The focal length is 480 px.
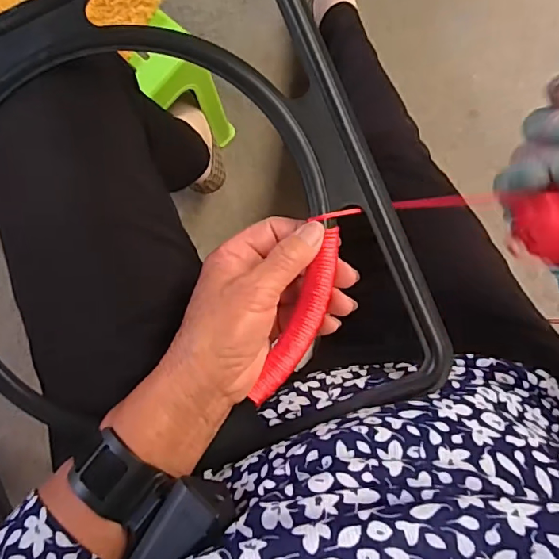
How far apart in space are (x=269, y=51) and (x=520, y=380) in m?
0.815

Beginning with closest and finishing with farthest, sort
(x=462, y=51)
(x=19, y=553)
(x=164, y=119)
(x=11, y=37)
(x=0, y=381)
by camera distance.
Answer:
(x=19, y=553) < (x=11, y=37) < (x=0, y=381) < (x=164, y=119) < (x=462, y=51)

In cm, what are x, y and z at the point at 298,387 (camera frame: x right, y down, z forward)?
(1.0, 7.2, 32.9)

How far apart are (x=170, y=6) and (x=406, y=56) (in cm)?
47.0

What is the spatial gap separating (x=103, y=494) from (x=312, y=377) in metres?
0.154

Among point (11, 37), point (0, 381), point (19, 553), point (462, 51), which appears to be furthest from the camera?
point (462, 51)

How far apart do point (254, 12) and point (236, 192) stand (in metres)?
0.364

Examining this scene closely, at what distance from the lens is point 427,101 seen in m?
0.853

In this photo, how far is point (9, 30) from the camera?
287 mm

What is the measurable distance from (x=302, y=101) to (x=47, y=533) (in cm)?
29.3

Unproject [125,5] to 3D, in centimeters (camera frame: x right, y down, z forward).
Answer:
(-19.9, -35.1, 58.4)

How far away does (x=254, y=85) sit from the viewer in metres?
0.301

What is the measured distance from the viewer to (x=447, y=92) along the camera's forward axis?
0.864 m

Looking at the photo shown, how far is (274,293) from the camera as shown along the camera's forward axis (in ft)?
0.921

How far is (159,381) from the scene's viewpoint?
27.0 centimetres

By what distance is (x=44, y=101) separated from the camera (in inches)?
12.20

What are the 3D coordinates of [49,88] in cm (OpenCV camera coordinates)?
(-15.8, -13.1, 30.7)

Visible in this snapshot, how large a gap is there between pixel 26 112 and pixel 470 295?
0.379 meters

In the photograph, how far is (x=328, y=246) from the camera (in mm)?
310

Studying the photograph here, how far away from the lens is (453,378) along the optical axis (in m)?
0.324

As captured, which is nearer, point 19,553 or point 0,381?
point 19,553

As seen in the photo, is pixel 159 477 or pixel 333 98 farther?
pixel 333 98

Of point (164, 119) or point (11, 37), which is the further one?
point (164, 119)
